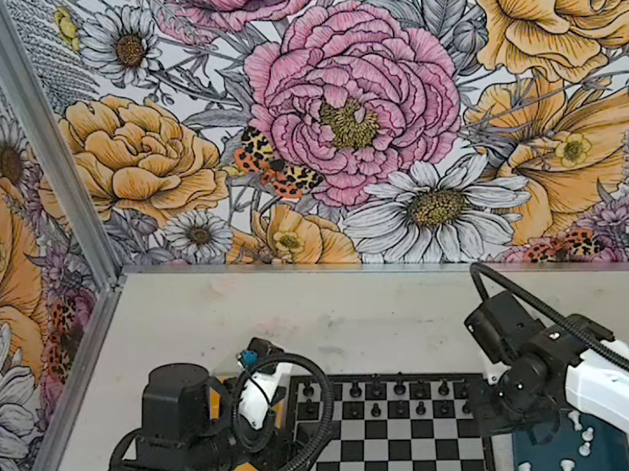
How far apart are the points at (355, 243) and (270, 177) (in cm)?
21.2
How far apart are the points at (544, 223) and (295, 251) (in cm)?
48.0
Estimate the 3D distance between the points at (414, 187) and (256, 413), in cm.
57.0
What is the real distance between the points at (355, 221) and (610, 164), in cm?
46.0
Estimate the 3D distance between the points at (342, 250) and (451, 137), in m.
0.32
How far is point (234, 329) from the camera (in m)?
1.15
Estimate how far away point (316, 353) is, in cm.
110.8
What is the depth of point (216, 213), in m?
1.18
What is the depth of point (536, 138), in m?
1.06
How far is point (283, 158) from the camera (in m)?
1.09
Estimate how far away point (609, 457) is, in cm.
97.4
